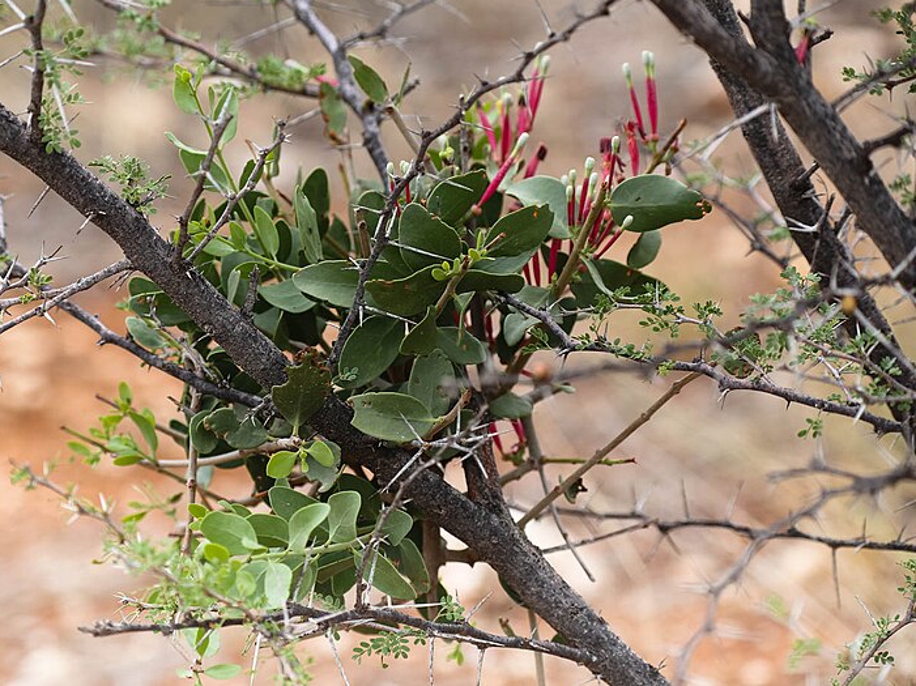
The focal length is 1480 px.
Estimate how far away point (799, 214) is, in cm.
55.2
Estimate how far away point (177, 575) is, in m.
0.45
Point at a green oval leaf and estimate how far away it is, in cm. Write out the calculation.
Pixel: (656, 203)
Edges: (610, 201), (711, 205)
Span in pixels = √((711 − 610)² + (205 − 201)²) = 101 px
Actual span ≈ 3.5 cm
Depth = focal length × actual span ÷ span in pixels = 1480 × 3.5 ÷ 101 = 51.3 cm
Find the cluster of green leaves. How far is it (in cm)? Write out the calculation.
Pixel: (374, 357)
Edges: (154, 597), (541, 179)
Span in pixels = √((541 − 154)² + (597 − 179)²) = 570 px
Actual span ≈ 19.9 cm
Depth = focal length × actual span ÷ span in pixels = 1480 × 19.9 ÷ 570 = 51.7 cm
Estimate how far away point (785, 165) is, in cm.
55.5
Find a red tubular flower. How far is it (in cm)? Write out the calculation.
Pixel: (651, 93)
Edges: (648, 51), (656, 139)
Span in pixels = √((656 − 648)² + (139 − 51)²) = 88 px
Actual span ≈ 3.3 cm
Depth = focal length × actual span ÷ span in pixels = 1480 × 3.3 ÷ 88 = 55.5 cm
